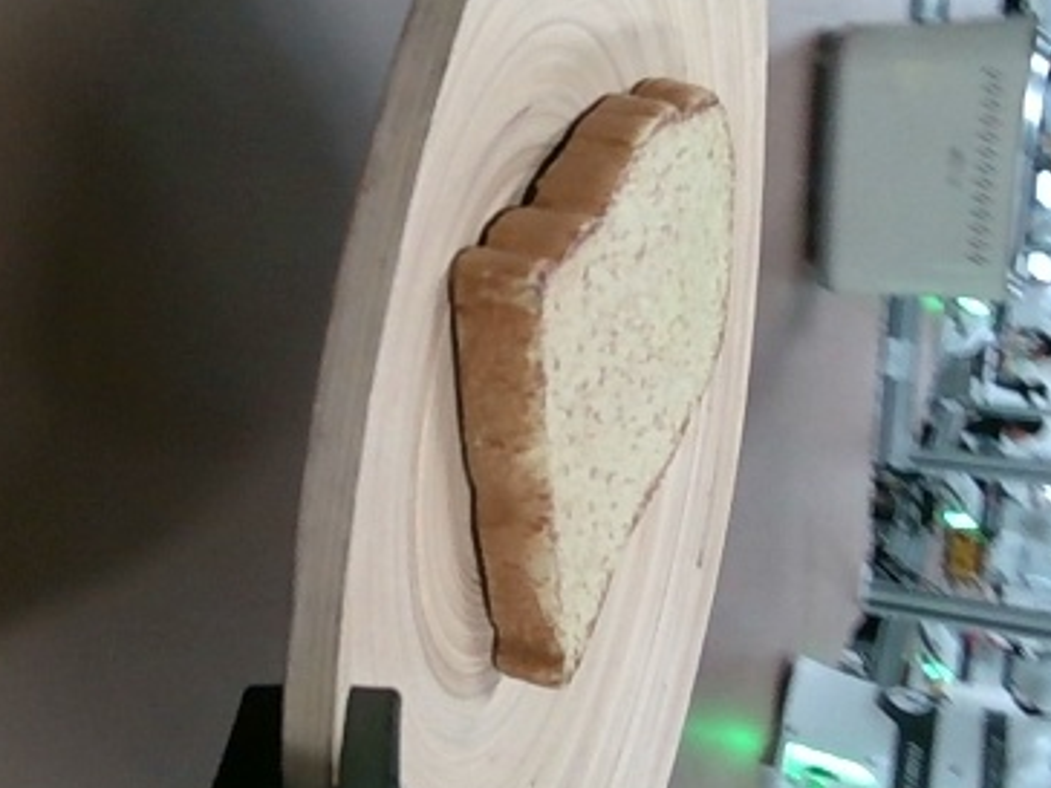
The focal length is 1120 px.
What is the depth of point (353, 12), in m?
0.325
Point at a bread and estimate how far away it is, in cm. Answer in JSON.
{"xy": [587, 301], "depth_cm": 20.9}
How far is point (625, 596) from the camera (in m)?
0.311
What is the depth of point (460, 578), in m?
0.215
